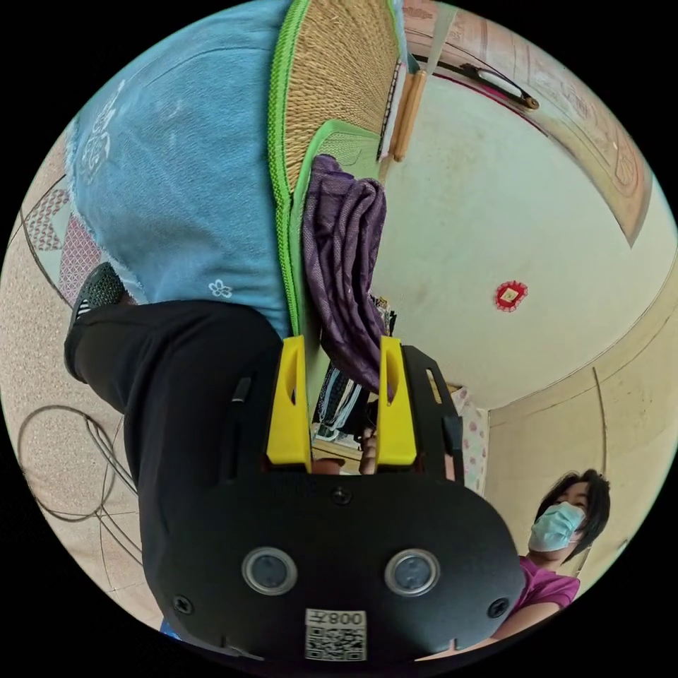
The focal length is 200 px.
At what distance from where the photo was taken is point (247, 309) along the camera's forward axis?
0.35 m

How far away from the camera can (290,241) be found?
265 mm
